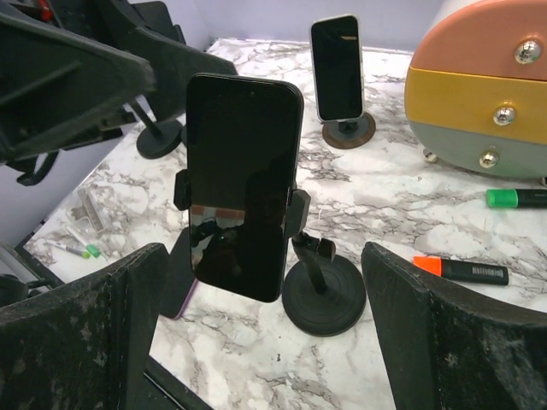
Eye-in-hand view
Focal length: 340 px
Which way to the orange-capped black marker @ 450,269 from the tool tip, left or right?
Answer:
Right
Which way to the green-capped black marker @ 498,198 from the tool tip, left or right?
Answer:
Right
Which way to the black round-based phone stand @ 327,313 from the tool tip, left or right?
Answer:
Right
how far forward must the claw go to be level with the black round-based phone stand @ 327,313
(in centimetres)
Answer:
9.0 cm
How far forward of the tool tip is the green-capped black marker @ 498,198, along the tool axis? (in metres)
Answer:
0.210 m
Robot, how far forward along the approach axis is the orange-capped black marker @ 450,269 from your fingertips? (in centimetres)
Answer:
12.3 cm
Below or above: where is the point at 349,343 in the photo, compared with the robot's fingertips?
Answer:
Below
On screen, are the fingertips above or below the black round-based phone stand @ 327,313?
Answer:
Above
